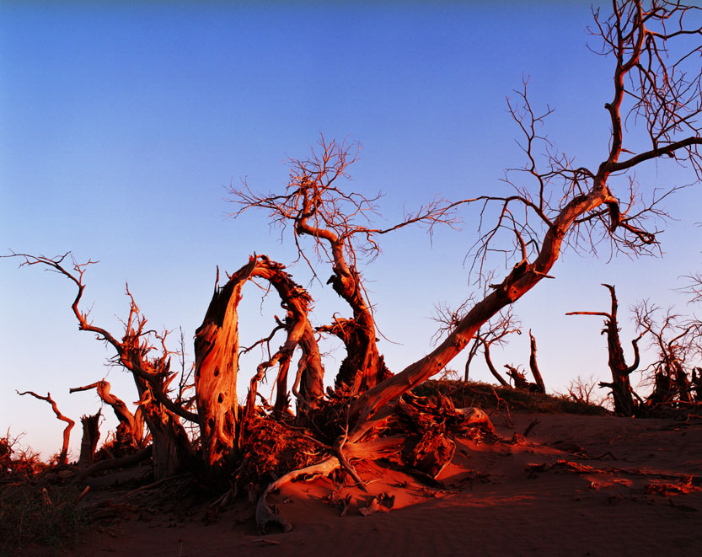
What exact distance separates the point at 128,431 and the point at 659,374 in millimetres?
16395

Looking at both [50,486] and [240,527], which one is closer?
[240,527]

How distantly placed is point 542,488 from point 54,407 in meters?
11.3

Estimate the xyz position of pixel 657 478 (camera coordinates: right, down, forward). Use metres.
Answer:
(4.64, 3.02, 8.05)

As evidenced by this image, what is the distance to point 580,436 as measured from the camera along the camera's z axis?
41.4ft

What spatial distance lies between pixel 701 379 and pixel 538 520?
43.2 feet

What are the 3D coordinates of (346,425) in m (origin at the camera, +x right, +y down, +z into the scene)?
(-0.07, 2.50, 9.03)

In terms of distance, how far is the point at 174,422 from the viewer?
944 centimetres

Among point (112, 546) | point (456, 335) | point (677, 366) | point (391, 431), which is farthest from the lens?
point (677, 366)

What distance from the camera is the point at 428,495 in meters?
8.68

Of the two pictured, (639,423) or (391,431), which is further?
(639,423)

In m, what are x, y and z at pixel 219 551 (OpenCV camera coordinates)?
(-1.57, 3.27, 6.37)

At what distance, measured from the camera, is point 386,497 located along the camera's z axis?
27.0 feet

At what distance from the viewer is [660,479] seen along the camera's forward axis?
7.97 meters

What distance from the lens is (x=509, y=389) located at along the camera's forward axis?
18484 millimetres

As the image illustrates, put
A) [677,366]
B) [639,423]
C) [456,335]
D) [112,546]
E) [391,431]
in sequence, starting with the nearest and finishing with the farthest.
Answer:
[112,546] → [456,335] → [391,431] → [639,423] → [677,366]

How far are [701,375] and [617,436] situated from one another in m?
6.60

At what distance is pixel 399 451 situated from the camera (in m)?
9.85

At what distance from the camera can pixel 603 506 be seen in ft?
22.9

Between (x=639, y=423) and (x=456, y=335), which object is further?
(x=639, y=423)

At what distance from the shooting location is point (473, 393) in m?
17.0

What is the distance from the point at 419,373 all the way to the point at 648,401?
12351mm

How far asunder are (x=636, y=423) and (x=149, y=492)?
37.5 feet
